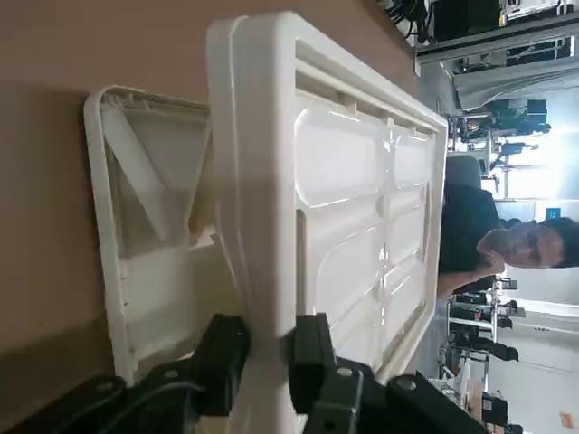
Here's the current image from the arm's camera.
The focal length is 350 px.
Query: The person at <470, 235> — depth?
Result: Estimated at 51 inches.
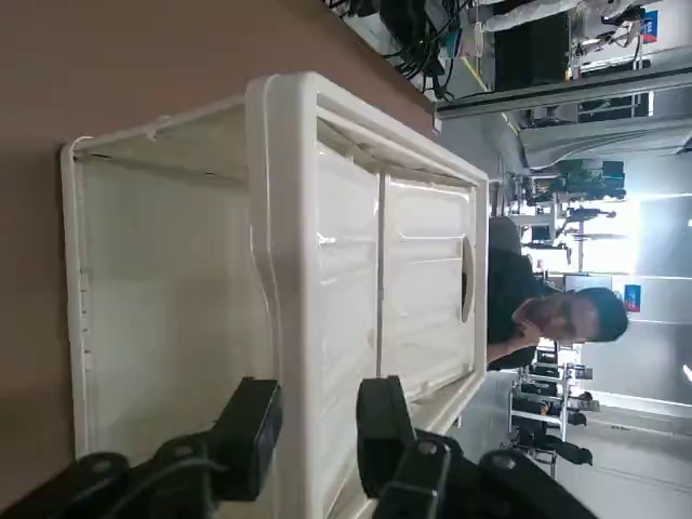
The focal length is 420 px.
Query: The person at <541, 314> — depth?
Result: Estimated at 53 inches.
